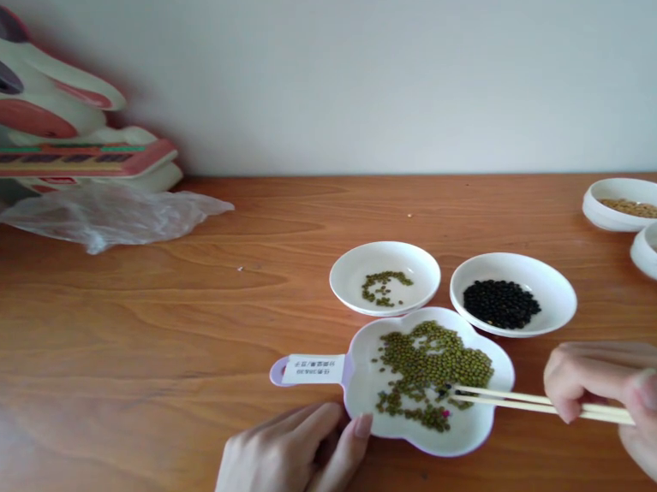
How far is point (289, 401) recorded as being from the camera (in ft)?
0.836

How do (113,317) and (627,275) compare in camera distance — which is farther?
(113,317)

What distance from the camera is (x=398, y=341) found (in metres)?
0.260

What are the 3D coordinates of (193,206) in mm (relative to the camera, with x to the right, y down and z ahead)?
(-202, -81, 498)

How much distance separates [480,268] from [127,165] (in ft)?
1.800

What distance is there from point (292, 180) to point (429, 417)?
53.5cm

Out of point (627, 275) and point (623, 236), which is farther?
point (623, 236)

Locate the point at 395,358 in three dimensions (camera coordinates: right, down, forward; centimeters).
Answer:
(6.5, 14.8, 24.7)

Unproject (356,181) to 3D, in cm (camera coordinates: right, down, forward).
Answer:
(5.7, -16.4, 52.3)

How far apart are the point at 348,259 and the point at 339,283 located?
3.7 cm

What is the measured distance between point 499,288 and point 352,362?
0.191 metres

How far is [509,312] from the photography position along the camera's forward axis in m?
0.240

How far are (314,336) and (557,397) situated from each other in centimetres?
23.4

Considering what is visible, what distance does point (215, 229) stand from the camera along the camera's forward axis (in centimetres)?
48.7

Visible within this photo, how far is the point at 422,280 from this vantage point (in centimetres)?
28.8

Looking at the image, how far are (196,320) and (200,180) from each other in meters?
0.400

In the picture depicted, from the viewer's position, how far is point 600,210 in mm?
278

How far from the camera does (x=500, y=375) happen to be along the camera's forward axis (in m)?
0.198

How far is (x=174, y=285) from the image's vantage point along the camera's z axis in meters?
0.412

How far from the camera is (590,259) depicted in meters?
0.276
